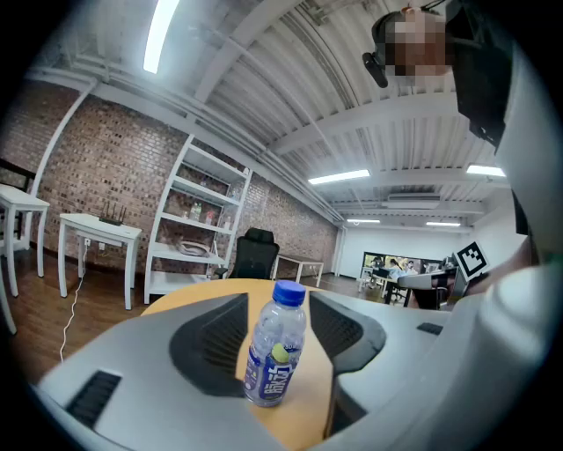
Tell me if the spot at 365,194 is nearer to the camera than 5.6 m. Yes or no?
yes

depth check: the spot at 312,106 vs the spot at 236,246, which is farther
the spot at 236,246

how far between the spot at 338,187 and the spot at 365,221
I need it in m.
2.13 m

